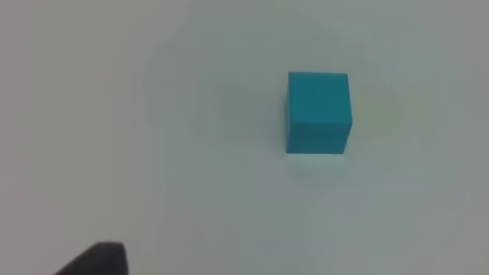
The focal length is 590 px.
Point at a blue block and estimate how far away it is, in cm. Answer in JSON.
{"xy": [319, 118], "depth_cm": 36.6}
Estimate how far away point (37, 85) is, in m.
0.404
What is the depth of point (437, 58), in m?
0.457
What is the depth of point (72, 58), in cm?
42.0
